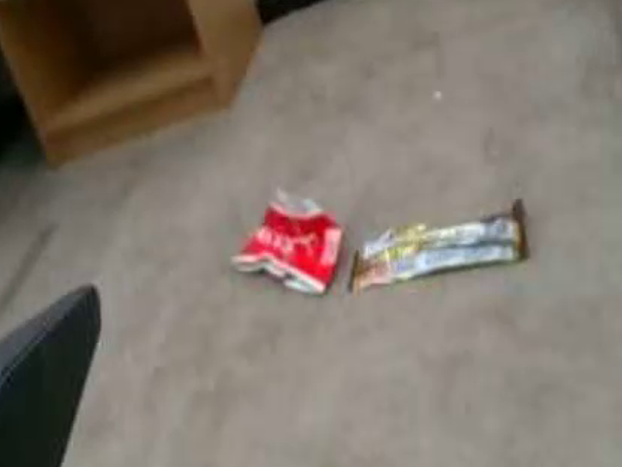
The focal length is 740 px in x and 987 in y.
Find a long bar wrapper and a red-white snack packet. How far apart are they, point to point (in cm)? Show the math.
Long bar wrapper: at (408, 253), depth ≈ 86.9 cm
Red-white snack packet: at (293, 246), depth ≈ 95.0 cm
Difference across the image ≈ 13.9 cm
Depth difference = 95.0 - 86.9 = 8.1 cm
Total distance = √(difference across the image² + depth difference²) = √(13.9² + 8.1²) = 16.1 cm
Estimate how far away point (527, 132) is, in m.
0.971
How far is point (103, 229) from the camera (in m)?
1.217
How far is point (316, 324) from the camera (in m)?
0.842
